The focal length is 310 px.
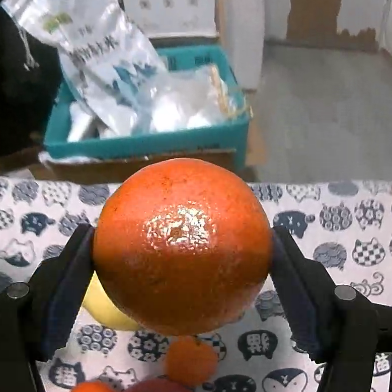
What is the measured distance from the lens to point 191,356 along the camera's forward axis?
0.239 metres

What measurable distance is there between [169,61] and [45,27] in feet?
0.965

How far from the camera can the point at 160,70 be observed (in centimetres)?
59.2

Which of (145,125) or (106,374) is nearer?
(106,374)

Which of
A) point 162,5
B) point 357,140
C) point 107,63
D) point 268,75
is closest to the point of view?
point 107,63

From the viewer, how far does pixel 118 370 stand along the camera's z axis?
26.2cm

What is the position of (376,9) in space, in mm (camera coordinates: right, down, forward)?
(990, -945, 1226)

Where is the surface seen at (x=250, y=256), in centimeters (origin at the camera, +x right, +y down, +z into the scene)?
(1.8, 2.0, 10.2)

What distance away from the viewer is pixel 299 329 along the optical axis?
0.263 ft

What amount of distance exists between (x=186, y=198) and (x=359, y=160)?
3.223 ft

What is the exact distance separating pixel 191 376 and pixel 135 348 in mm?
72

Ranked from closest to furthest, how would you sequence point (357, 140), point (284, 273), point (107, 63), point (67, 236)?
point (284, 273) < point (67, 236) < point (107, 63) < point (357, 140)

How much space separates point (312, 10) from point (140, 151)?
133.9cm

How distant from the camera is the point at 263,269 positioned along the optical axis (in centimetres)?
10.7

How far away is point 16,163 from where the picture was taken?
2.690ft

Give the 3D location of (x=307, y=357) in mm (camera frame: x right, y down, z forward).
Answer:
(109, 162, 262)

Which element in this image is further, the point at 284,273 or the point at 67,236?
the point at 67,236

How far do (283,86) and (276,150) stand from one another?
0.394 meters

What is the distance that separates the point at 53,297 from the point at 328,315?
7.3 cm

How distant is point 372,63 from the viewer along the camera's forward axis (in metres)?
1.337

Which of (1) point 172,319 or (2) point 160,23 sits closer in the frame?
(1) point 172,319

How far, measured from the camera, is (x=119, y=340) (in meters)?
0.283

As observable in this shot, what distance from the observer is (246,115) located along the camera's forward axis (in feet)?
1.629
